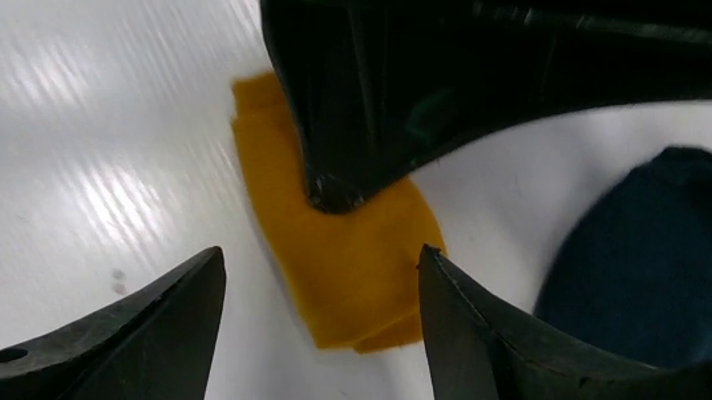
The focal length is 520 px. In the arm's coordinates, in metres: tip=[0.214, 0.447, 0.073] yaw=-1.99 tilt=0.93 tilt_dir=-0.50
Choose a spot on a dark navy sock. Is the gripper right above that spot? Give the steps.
Dark navy sock: at (650, 278)
Spot straight below the gripper: (314, 256)
Gap right in the picture ~ 0.138 m
Gap up in the picture ~ -0.012 m
Picture right, in the arm's axes = (cos(yaw), sin(yaw)) = (cos(-1.99), sin(-1.99)) = (-0.407, -0.913)
Picture up, in the arm's axes = (-sin(yaw), cos(yaw)) = (0.913, -0.407)
Move = gap right * picture right + gap up * picture up = 0.138 * (-0.407, -0.913) + (-0.012) * (0.913, -0.407) = (-0.067, -0.121) m
Target = tip + move = (0.214, 0.447) + (-0.067, -0.121) = (0.147, 0.326) m
Distance to move = sqrt((-0.067)**2 + (-0.121)**2) = 0.138 m
Lined up (within 0.02 m)? 0.138 >= 0.02, so no
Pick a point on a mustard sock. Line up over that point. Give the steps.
Mustard sock: at (348, 265)
Spot straight below the gripper: (314, 256)
Gap right in the picture ~ 0.011 m
Gap up in the picture ~ -0.003 m
Picture right, in the arm's axes = (cos(yaw), sin(yaw)) = (cos(-1.99), sin(-1.99)) = (-0.407, -0.913)
Picture up, in the arm's axes = (-sin(yaw), cos(yaw)) = (0.913, -0.407)
Move = gap right * picture right + gap up * picture up = 0.011 * (-0.407, -0.913) + (-0.003) * (0.913, -0.407) = (-0.007, -0.009) m
Target = tip + move = (0.214, 0.447) + (-0.007, -0.009) = (0.207, 0.438) m
Distance to move = sqrt((-0.007)**2 + (-0.009)**2) = 0.011 m
Lined up before the move (within 0.02 m)? 0.011 < 0.02, so yes
